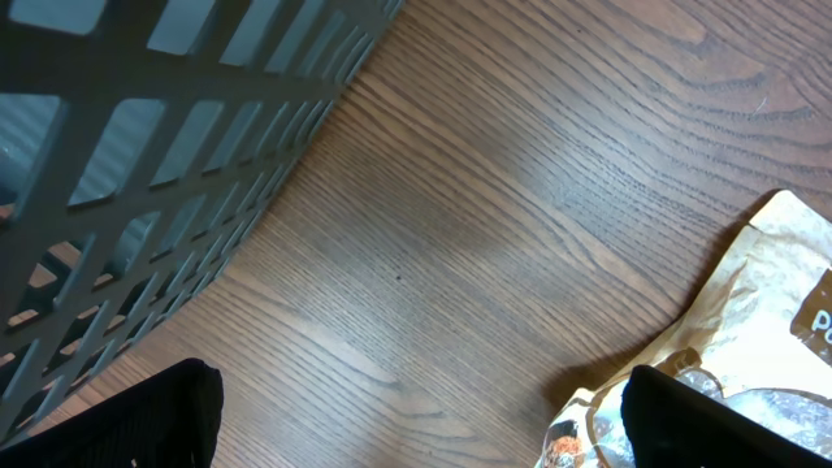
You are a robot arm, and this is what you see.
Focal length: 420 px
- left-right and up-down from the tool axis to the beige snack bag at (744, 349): 18 cm to the right; 9 cm down
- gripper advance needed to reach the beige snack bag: 11 cm
